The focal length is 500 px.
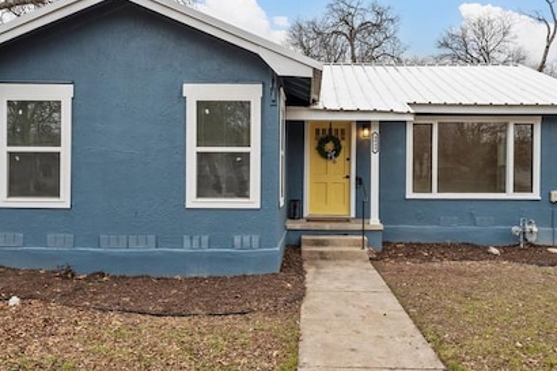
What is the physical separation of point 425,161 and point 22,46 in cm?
741

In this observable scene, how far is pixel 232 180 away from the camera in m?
7.28

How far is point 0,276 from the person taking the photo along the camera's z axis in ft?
22.8

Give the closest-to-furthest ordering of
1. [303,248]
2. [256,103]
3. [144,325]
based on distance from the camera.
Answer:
[144,325]
[256,103]
[303,248]

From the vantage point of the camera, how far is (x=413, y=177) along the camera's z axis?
1013 cm

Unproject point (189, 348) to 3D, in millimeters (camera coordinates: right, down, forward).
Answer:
(-783, 1443, 4514)

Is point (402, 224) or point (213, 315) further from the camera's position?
point (402, 224)

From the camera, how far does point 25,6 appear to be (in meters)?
15.2

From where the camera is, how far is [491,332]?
4.88 m

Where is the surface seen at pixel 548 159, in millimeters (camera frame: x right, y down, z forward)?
(5455, -522, 9866)

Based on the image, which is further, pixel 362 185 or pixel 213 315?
pixel 362 185

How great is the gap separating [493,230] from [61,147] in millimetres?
8006

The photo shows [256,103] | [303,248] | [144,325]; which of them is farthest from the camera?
[303,248]

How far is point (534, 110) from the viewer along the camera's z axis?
953cm

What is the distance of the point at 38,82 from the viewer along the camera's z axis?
291 inches

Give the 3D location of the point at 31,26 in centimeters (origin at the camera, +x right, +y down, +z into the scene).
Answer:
(-335, -217, 696)

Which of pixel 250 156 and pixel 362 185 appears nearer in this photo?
pixel 250 156

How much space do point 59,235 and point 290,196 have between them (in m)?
4.29

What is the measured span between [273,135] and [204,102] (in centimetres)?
110

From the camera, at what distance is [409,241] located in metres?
10.0

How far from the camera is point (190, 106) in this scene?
7.23 metres

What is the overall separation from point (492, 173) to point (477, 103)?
152 cm

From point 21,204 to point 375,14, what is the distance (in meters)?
29.0
